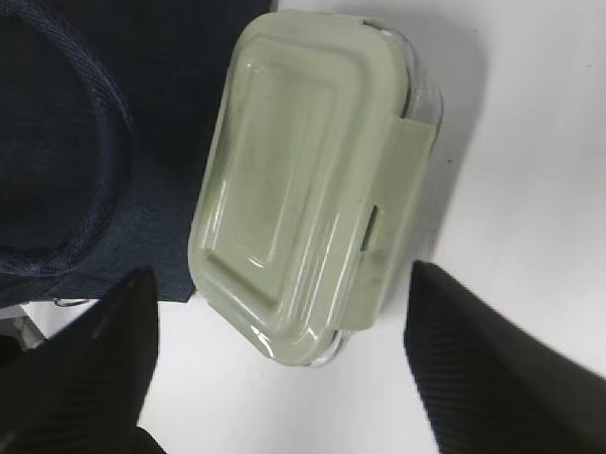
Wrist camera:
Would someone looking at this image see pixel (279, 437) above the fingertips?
No.
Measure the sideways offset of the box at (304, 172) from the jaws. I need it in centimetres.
1.1 centimetres to the right to line up with the box at (304, 172).
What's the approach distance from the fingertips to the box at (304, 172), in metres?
0.080 metres more.
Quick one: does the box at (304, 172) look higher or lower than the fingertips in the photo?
The box at (304, 172) is higher in the photo.
